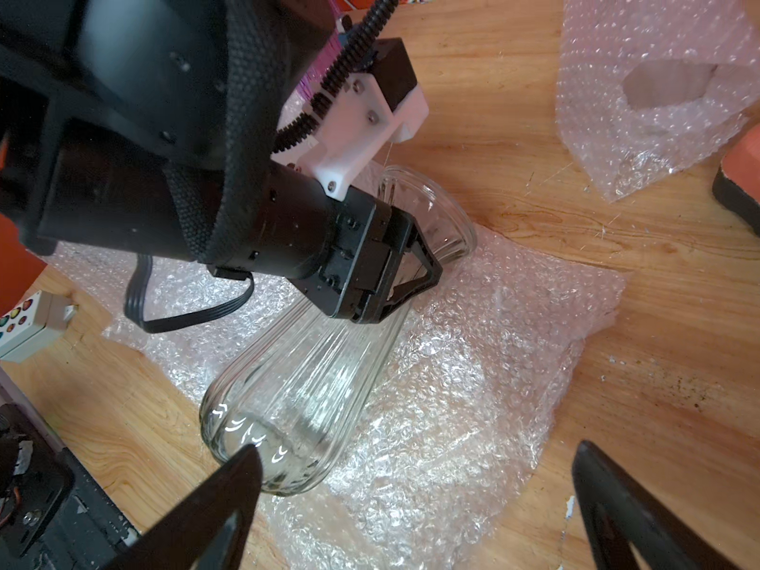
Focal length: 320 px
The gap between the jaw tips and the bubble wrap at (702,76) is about 23.9 cm.
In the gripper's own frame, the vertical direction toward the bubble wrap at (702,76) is up.
